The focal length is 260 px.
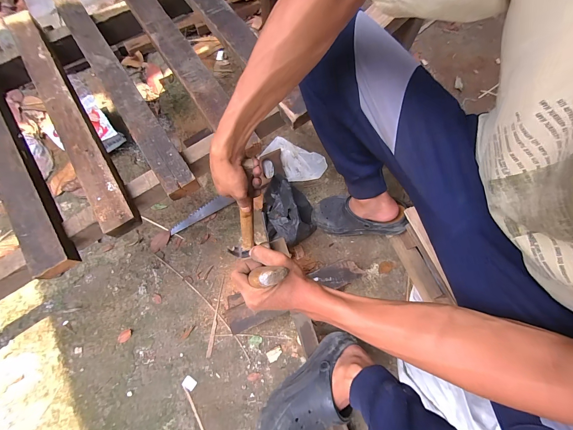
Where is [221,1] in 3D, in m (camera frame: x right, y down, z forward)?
(-0.154, -0.507, 0.619)

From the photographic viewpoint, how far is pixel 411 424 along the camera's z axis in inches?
13.47

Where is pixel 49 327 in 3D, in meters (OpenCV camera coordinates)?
(-0.622, 0.295, 0.687)

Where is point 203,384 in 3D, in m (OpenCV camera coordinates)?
(-0.210, 0.428, 0.665)

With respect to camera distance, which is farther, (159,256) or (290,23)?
(159,256)

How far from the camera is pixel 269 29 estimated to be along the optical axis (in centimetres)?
29.4

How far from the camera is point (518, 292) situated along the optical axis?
316 mm

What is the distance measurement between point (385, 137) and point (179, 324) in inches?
26.64

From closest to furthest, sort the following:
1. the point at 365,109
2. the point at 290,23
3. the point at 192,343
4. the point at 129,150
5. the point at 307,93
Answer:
1. the point at 290,23
2. the point at 365,109
3. the point at 307,93
4. the point at 192,343
5. the point at 129,150

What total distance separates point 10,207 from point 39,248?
0.095 metres

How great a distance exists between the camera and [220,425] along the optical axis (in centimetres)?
64.0

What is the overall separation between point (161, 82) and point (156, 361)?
91.6 cm

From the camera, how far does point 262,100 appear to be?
33.5cm

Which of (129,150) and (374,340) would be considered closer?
(374,340)

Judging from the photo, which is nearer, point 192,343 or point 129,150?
point 192,343

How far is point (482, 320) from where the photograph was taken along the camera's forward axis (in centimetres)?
26.7

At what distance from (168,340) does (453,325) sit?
682mm

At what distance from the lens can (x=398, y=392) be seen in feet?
1.293

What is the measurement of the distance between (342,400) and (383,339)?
27.9 centimetres

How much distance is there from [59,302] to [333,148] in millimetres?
822

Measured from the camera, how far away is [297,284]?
35.0 cm

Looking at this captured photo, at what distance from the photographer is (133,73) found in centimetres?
97.3

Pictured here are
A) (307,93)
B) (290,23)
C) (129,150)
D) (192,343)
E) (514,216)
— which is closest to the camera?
(514,216)
